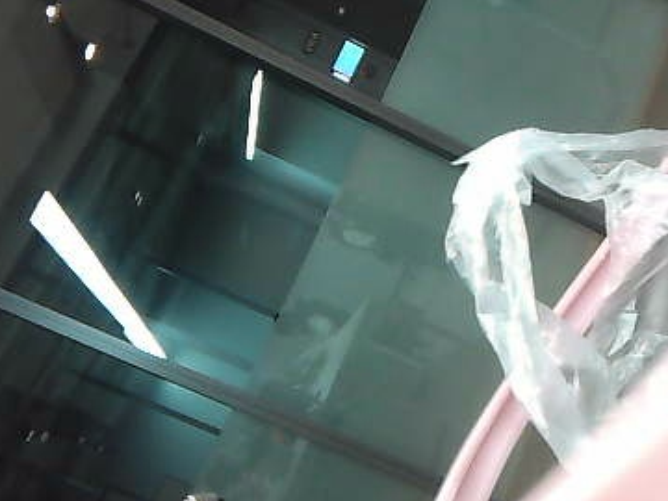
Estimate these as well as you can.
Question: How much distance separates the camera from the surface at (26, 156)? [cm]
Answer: 306.1cm

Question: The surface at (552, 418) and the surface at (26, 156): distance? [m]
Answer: 3.092m

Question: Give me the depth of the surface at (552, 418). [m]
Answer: 0.189m

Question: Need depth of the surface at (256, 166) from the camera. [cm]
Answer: 306.3cm

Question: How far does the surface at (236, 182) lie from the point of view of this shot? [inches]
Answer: 120.8in

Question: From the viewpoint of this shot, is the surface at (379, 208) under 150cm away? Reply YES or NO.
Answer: NO

